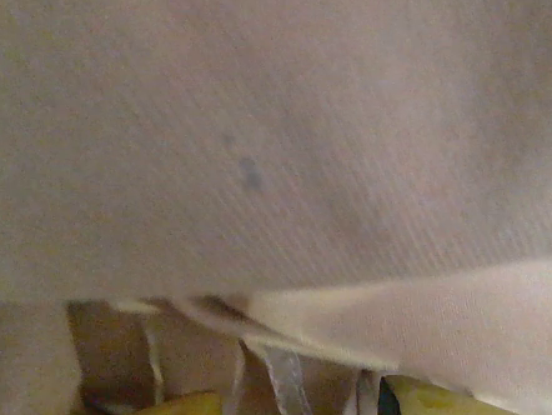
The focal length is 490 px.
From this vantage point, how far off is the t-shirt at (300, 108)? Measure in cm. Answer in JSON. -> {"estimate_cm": 7.3}
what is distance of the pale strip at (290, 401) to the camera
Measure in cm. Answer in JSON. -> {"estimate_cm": 9.5}
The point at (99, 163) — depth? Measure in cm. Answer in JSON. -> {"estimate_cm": 7.0}
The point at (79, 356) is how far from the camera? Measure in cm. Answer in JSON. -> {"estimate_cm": 8.6}
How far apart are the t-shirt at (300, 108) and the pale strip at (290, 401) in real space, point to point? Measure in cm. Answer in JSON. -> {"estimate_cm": 5.7}
